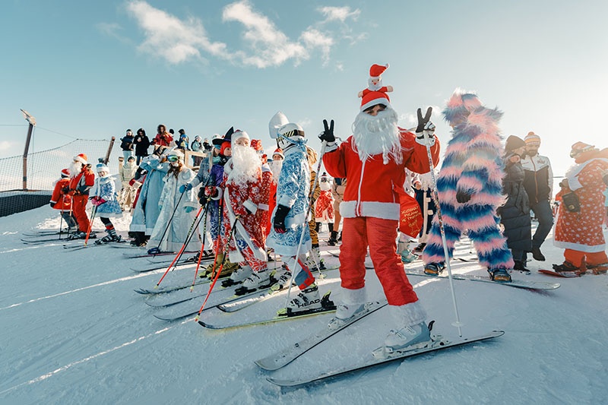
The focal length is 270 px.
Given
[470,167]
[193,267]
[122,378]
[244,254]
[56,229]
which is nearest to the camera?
[122,378]

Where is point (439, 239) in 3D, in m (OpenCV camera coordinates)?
(1.62, 0.45, 3.22)

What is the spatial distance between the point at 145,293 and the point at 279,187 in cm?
220

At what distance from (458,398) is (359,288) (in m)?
0.95

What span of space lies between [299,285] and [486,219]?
2189 mm

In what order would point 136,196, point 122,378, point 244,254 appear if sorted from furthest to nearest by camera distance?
1. point 136,196
2. point 244,254
3. point 122,378

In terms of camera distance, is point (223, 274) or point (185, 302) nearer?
point (185, 302)

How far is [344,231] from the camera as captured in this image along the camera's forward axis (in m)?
2.21

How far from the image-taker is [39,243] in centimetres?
726

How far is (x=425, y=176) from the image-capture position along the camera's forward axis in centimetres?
540

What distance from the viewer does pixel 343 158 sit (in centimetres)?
234

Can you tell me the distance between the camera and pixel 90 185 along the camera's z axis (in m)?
7.68

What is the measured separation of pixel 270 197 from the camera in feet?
12.7

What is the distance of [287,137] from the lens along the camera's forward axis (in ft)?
9.27

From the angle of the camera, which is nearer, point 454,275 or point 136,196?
point 454,275

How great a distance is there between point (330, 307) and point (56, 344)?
2409 mm

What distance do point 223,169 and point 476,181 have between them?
3.27 metres

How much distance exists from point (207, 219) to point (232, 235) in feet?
3.76

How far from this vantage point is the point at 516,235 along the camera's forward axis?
3576 mm

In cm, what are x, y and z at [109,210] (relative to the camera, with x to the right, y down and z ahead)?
(-529, 23, 732)

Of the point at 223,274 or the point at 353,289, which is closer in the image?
the point at 353,289

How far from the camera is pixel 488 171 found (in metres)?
2.98

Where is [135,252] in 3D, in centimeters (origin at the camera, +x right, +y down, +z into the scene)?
(-366, 109, 585)
